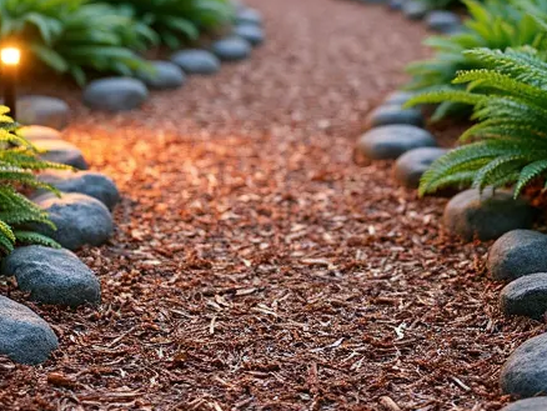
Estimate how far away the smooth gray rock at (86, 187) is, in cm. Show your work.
Opposite edges: (41, 173), (120, 200)
True span ≈ 36.2 cm
Apparent span = √((120 - 41)² + (200 - 173)²) = 83 px
Focal length ≈ 970 px
Depth = focal length × true span / apparent span = 970 × 36.2 / 83 = 423.1 cm
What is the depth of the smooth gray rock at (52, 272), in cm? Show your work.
Opposite edges: (3, 269), (100, 283)
True span ≈ 33.6 cm
Apparent span = √((100 - 3)² + (283 - 269)²) = 98 px
Depth = focal length × true span / apparent span = 970 × 33.6 / 98 = 332.6 cm
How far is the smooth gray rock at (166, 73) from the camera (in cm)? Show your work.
Opposite edges: (142, 76), (185, 76)
True span ≈ 28.8 cm
Apparent span = 185 - 142 = 43 px
Depth = focal length × true span / apparent span = 970 × 28.8 / 43 = 649.7 cm
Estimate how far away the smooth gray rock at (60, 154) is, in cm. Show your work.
Opposite edges: (33, 144), (85, 158)
True span ≈ 24.4 cm
Apparent span = √((85 - 33)² + (158 - 144)²) = 54 px
Depth = focal length × true span / apparent span = 970 × 24.4 / 54 = 438.3 cm
